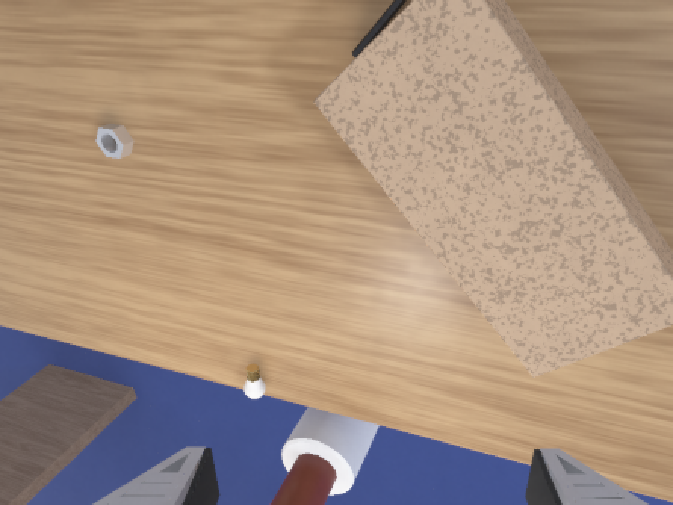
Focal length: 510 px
the driver bit near (378, 26) vertical misalignment, end effector frame ... 10.0 centimetres up
range to the nut near (109, 142) ... 45.3 centimetres
the box near (507, 182) gripper-relative location ... 7.7 centimetres to the right, then 1.9 centimetres up, then 20.1 centimetres forward
jaw tips to the bulb near (253, 383) forward along the tool axis ... 35.0 centimetres
sideways offset of the bulb near (253, 383) from fingertips ... 12.7 centimetres to the left
tool tip to the spot at (666, 339) along axis ... 23.4 centimetres
end effector lateral offset to the spot at (155, 139) ... 19.0 centimetres to the left
fingertip distance (the spot at (353, 117)) ... 23.5 centimetres
